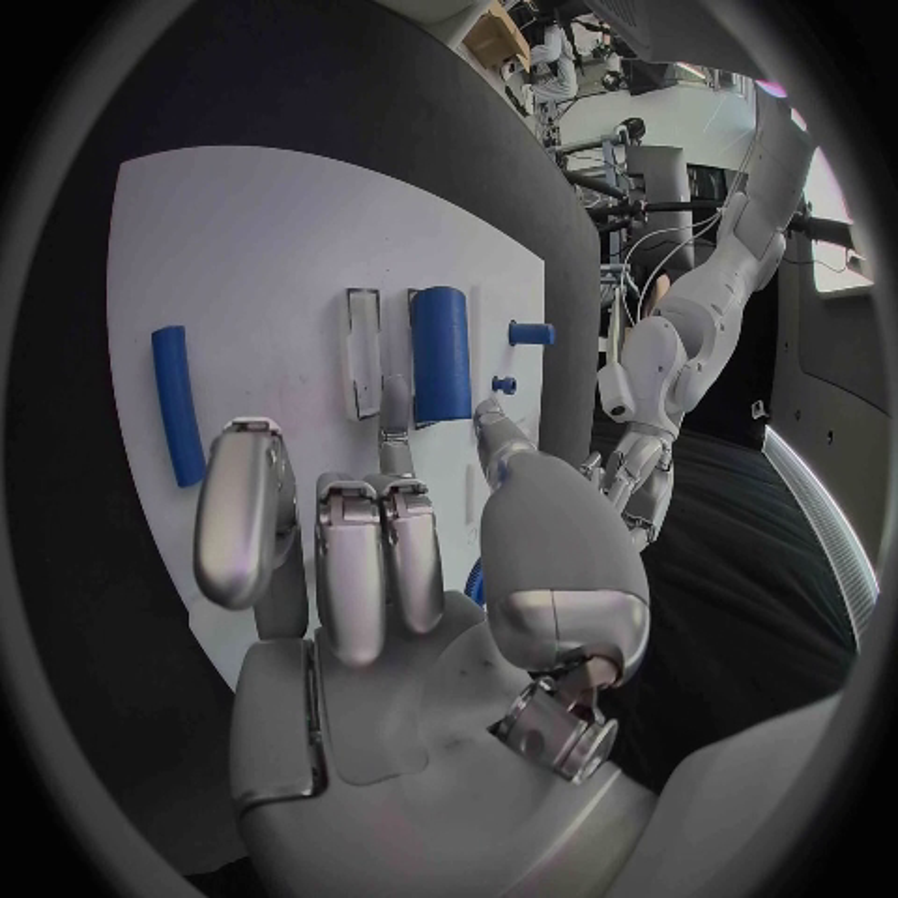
width of the larger blue block?
A) 29 mm B) 9 mm C) 16 mm
A) 29 mm
